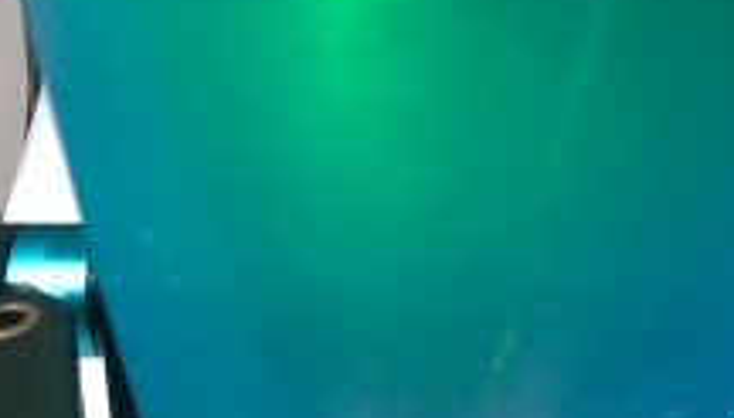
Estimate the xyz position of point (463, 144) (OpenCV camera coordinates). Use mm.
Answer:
(6, -4, 44)

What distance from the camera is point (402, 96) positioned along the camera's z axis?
0.138ft

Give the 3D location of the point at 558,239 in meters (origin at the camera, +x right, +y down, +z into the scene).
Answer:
(0.012, 0.002, 0.050)

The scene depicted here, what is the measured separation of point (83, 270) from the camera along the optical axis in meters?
0.087

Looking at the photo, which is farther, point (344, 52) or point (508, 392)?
point (508, 392)

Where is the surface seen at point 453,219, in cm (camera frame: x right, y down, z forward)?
(0.5, 0.1, 4.8)

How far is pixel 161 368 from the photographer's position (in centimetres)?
6.7

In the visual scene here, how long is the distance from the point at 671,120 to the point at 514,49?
11 millimetres

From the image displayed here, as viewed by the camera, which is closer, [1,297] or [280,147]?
[280,147]

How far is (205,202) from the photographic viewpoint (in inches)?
1.93

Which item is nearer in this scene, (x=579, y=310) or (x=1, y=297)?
(x=579, y=310)

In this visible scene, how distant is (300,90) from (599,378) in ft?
0.115

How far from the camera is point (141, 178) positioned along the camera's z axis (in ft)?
0.164

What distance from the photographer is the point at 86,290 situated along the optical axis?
0.281 ft

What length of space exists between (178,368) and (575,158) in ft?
0.128

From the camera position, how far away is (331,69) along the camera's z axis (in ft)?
0.135

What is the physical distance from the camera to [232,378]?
63mm

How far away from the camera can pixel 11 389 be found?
0.210 ft

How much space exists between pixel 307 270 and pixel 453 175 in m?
0.013
